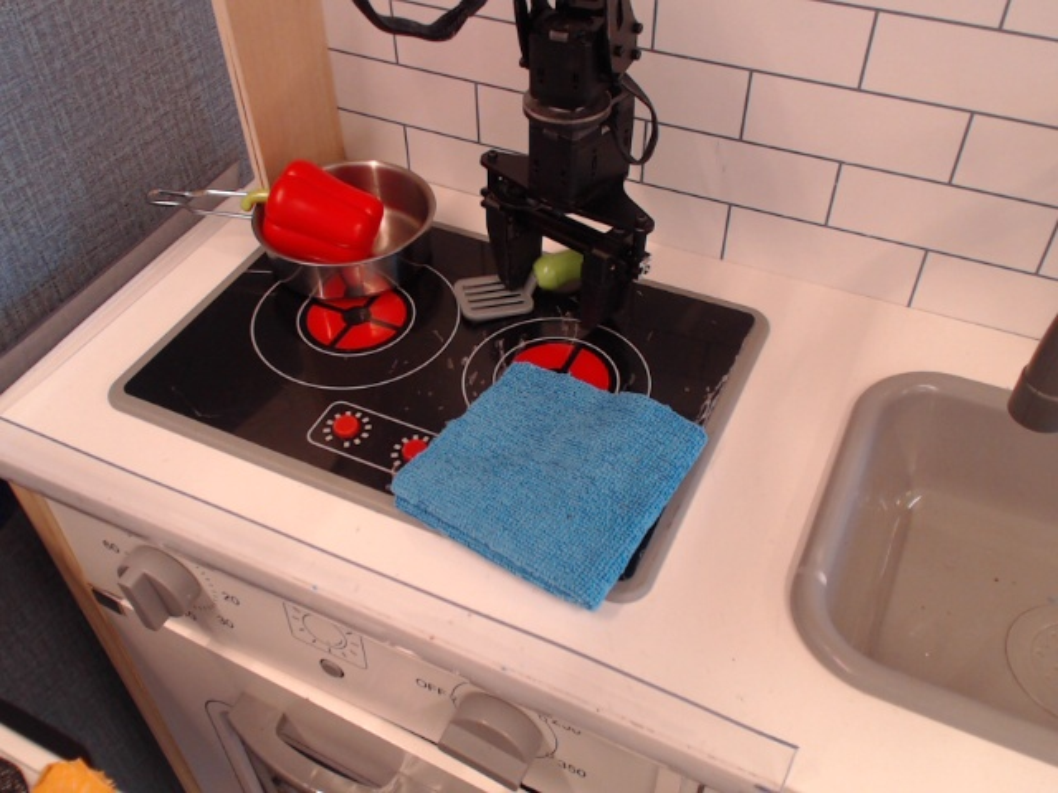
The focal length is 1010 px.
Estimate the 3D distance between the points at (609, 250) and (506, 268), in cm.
7.3
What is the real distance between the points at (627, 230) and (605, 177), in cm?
3.6
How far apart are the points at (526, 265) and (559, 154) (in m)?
0.091
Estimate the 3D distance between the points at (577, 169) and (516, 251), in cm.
7.7
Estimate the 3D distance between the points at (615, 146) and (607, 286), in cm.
6.6
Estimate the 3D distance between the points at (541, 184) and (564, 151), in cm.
2.6
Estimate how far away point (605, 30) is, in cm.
41.2
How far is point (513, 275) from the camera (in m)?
0.530
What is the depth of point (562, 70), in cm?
42.8
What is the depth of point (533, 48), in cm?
42.7
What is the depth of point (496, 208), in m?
0.499
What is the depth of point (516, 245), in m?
0.519
